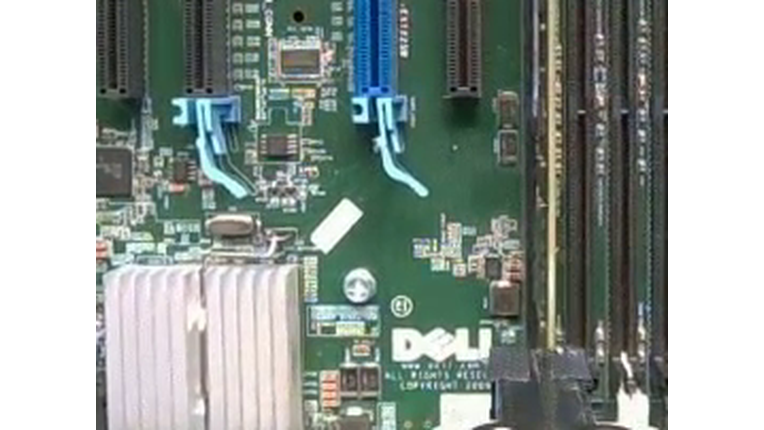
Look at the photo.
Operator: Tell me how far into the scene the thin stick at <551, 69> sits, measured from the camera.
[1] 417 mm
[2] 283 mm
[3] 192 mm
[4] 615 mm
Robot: [3] 192 mm
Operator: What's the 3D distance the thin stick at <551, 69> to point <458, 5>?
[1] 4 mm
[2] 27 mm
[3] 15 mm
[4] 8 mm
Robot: [2] 27 mm
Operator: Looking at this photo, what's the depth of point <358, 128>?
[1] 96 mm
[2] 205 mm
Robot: [2] 205 mm
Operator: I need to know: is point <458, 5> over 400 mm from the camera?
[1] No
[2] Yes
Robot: [1] No
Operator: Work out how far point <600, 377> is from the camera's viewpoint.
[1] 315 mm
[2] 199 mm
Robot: [2] 199 mm
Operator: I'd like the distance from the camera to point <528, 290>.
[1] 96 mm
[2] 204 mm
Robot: [2] 204 mm
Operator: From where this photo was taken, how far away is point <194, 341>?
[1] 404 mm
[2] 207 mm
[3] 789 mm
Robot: [2] 207 mm
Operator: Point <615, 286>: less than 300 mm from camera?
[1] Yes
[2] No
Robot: [1] Yes
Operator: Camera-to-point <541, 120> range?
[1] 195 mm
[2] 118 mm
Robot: [1] 195 mm
